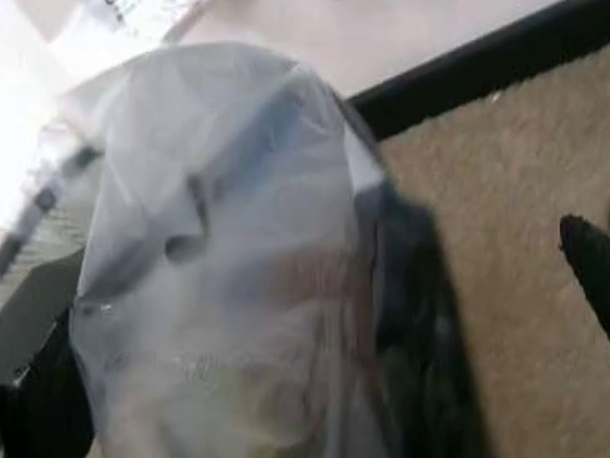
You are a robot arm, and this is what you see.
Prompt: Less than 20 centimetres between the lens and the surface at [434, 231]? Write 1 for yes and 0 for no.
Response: 0

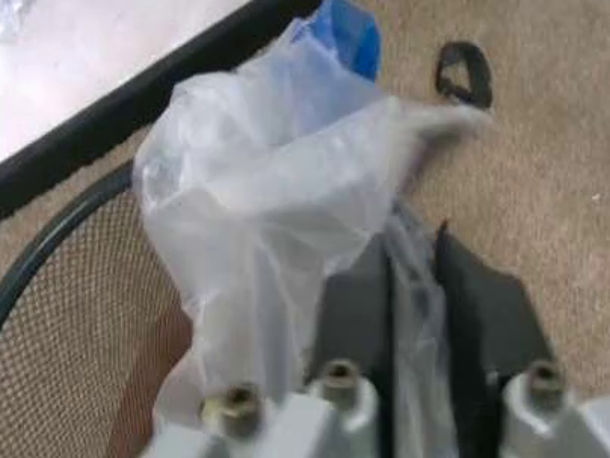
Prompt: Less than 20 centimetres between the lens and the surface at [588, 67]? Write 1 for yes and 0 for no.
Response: 0

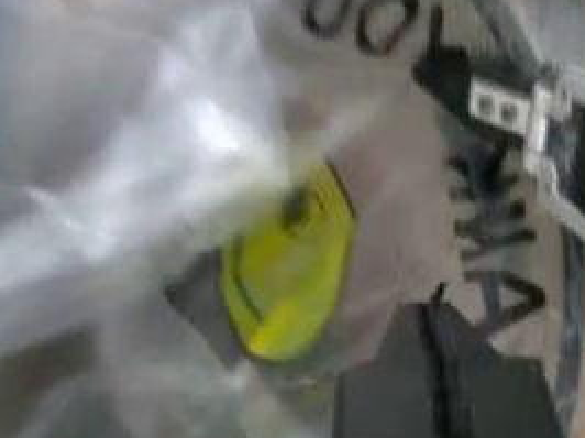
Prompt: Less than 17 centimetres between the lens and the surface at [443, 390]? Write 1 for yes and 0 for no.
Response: 1

